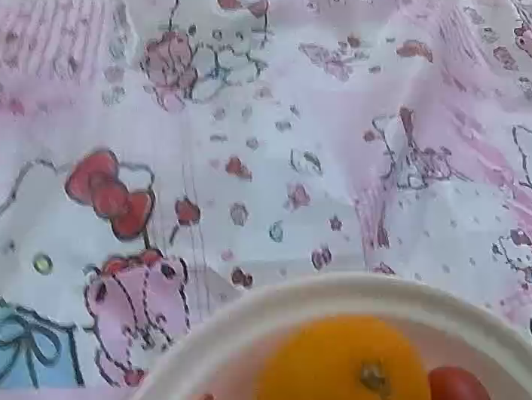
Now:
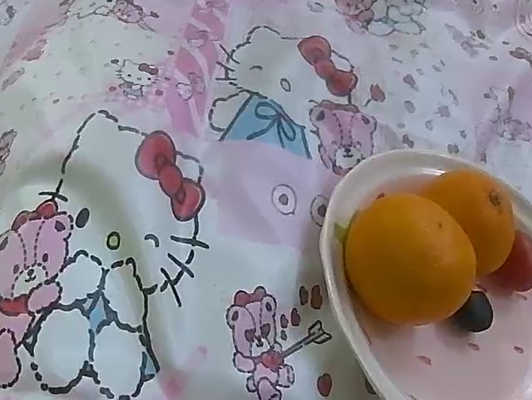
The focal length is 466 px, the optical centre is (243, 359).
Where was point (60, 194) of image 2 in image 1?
out of view
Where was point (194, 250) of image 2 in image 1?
out of view
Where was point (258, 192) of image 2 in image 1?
out of view
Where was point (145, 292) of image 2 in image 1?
out of view
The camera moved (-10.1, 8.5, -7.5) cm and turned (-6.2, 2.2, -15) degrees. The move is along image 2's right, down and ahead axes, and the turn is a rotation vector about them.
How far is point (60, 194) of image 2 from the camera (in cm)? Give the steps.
Same point in image 1: out of view, so can't triangulate
Depth: about 19.2 cm
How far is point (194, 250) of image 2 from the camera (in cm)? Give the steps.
Same point in image 1: out of view, so can't triangulate
Depth: about 20.1 cm
